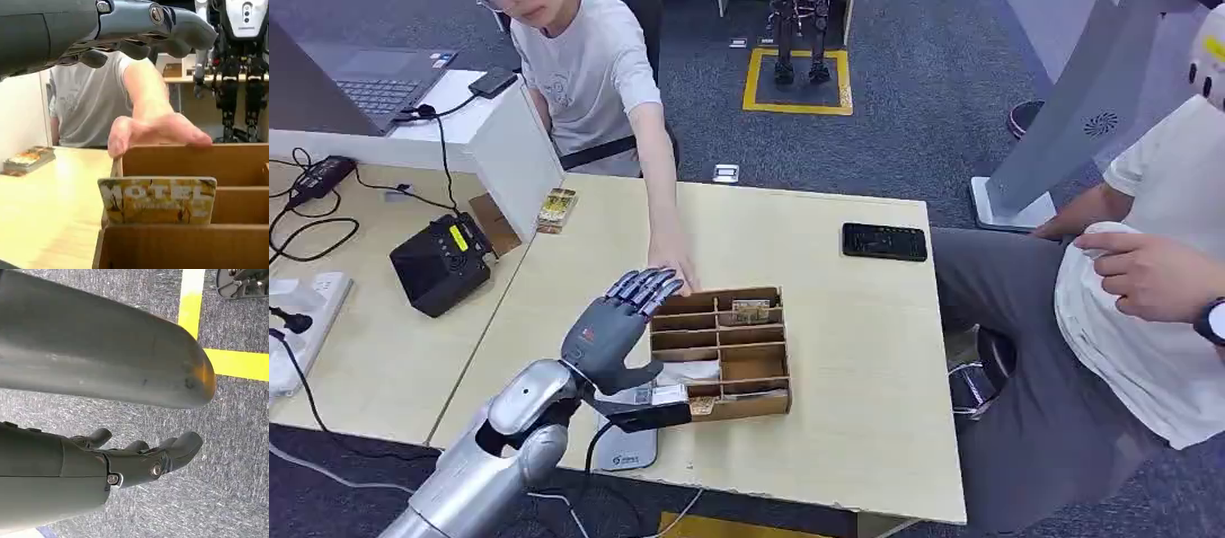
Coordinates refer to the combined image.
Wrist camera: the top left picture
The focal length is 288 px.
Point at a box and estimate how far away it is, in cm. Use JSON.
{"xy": [227, 248], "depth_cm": 15.3}
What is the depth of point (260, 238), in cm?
15.0
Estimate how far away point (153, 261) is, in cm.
16.0
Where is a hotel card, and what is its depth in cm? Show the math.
Position in the image: (157, 199)
Edges: (102, 200), (213, 200)
Size in pixels = 213 − 102 = 111 px
Physical size ≈ 5.6 cm
Distance = focal length × physical size / size in pixels = 288 × 5.6 / 111 = 14.5 cm
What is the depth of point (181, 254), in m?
0.157
